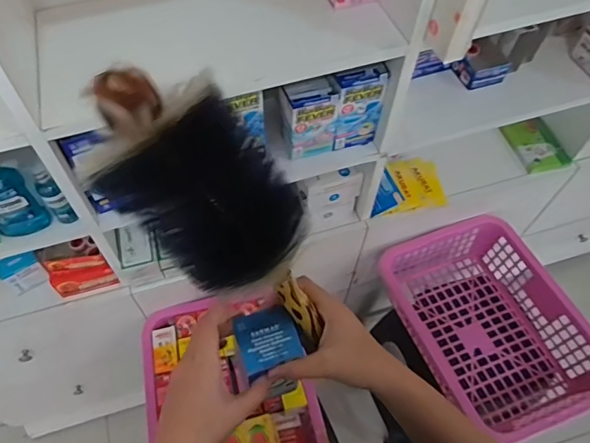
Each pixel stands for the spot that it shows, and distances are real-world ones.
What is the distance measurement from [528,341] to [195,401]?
35.54 inches

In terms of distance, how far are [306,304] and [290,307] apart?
0.051ft

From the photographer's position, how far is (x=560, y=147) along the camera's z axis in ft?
3.543

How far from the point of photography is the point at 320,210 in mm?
962

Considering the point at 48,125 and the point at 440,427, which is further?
the point at 48,125

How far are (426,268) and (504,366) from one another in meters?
0.256

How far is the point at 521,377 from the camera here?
1.054 metres

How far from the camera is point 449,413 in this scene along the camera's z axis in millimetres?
457

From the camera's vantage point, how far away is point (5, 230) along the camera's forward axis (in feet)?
2.224

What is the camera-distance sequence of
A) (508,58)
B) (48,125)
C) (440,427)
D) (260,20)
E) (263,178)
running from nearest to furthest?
(263,178) < (440,427) < (48,125) < (260,20) < (508,58)

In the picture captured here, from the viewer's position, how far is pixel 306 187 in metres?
0.899

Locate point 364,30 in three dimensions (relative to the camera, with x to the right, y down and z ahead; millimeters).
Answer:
(95, -268, 663)

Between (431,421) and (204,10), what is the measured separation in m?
0.603

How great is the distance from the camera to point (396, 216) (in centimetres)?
99.7

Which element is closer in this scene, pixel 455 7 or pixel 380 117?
pixel 455 7

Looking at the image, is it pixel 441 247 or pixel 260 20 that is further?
pixel 441 247

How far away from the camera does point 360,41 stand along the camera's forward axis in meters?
0.665

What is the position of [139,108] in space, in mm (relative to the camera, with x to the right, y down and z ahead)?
(-109, -79, 317)

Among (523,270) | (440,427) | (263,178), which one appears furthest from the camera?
(523,270)

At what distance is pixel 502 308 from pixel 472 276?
91mm

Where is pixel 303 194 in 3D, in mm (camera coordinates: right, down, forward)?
(14, -54, 917)

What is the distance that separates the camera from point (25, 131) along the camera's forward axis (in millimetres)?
520
